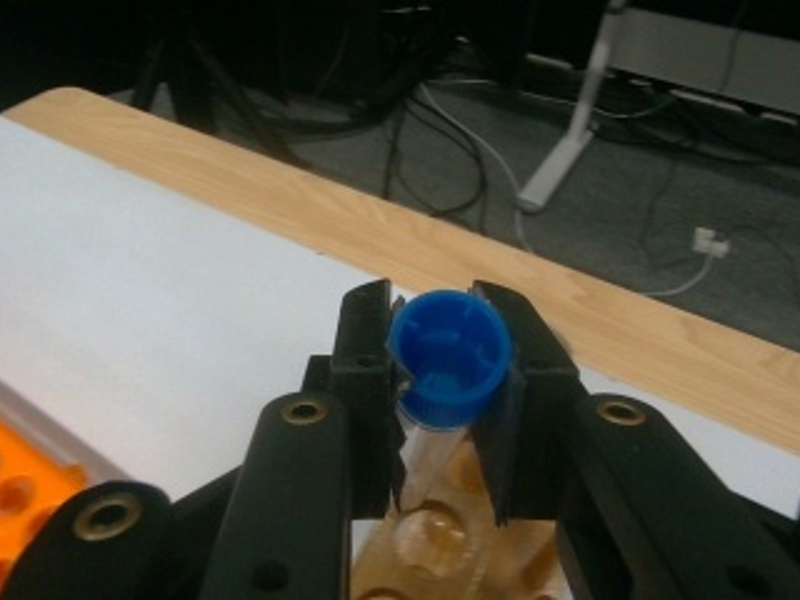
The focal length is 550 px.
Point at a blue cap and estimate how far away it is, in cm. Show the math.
Location: (451, 353)
Opposite edges: (439, 290), (467, 424)
Apparent span = √((467 - 439)² + (424 - 290)²) = 137 px
Actual span ≈ 2.2 cm
Depth = focal length × actual span / apparent span = 550 × 2.2 / 137 = 8.8 cm
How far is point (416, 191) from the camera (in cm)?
147.4
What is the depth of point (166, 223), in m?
0.39
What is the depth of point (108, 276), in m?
0.36
